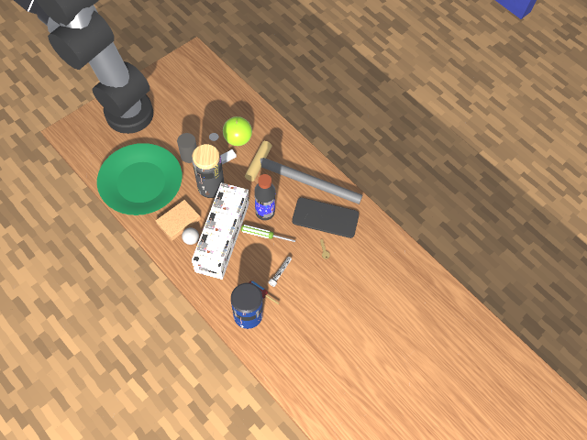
* **measured depth of the bottle located at (264,198) (m):** 1.38
* **depth reading for the box located at (178,219) (m):** 1.44
* **the point at (167,287) camera range (m):** 2.15
* **distance from camera to the jar located at (207,170) (m):** 1.38
* **Euclidean the box located at (178,219)–the bottle located at (264,198) (m):** 0.22
* **more remote of the point at (444,159) and the point at (236,141):** point at (444,159)
* **distance from the point at (77,66) to the jar located at (207,170) (m):** 0.36
